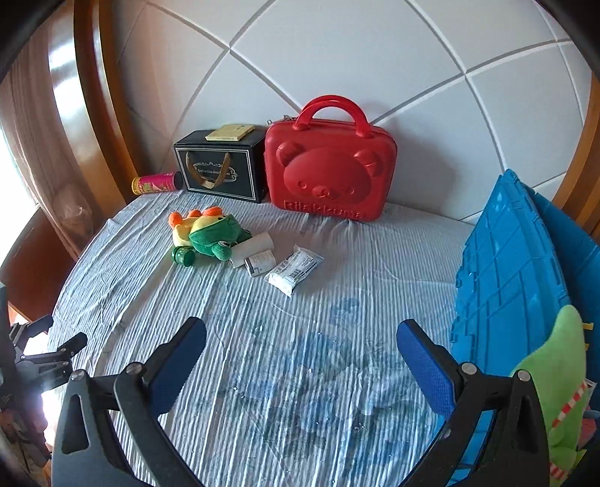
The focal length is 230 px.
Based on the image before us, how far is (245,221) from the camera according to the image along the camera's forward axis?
59.9 centimetres

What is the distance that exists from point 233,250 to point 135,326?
0.29 metres

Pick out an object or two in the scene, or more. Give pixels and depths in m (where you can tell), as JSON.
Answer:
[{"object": "black gift box", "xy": [218, 169], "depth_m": 0.587}, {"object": "blue crate", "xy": [506, 281]}, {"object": "small green jar", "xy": [184, 257], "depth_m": 0.480}, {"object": "cardboard tube", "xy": [253, 244], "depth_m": 0.493}, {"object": "green plush", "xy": [559, 375]}, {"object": "red bear-face case", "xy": [330, 165], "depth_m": 0.453}]

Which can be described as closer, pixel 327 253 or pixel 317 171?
pixel 317 171

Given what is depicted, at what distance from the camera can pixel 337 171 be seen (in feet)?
1.50

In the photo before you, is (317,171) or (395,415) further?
(317,171)

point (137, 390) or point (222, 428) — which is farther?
point (222, 428)

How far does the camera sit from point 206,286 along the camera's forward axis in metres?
0.47

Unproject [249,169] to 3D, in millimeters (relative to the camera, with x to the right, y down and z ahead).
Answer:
(-129, -217, 560)

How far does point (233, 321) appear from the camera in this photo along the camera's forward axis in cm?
42.2

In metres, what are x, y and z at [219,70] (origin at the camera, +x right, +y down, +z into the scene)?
(-0.225, -0.512, 0.465)

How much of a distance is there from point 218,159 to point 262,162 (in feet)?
0.40

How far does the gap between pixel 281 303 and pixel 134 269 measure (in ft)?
1.34

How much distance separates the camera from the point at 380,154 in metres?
0.42

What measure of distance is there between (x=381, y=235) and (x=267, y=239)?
0.938 feet

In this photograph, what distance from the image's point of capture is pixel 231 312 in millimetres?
435

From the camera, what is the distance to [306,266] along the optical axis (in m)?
0.47

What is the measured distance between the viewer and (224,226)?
0.46 meters
